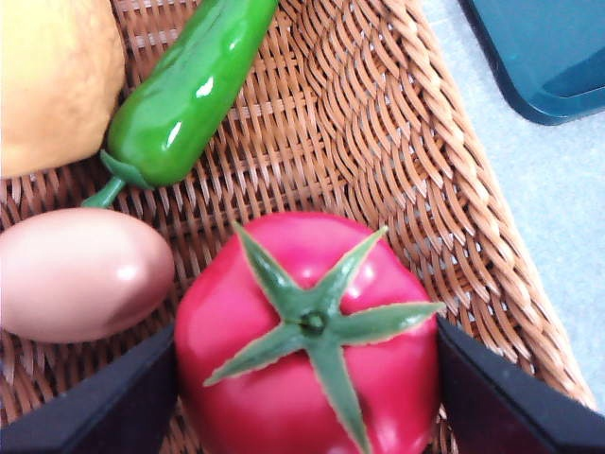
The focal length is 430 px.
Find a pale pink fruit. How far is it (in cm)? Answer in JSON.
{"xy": [80, 274], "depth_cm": 13.2}
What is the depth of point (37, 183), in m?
0.174
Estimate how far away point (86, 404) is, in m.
0.080
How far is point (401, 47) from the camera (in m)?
0.151
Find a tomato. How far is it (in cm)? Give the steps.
Position in the image: (312, 379)
Edge pixels: (175, 333), (435, 333)
Size in pixels = 435 - 175 = 260 px
Actual size ~ 6.7 cm
Distance = focal length * actual size / size in pixels = 430 * 6.7 / 260 = 11.1 cm
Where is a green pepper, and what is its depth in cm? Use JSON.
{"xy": [194, 90], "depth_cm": 16.0}
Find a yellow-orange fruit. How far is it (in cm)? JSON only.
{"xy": [52, 79], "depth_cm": 13.5}
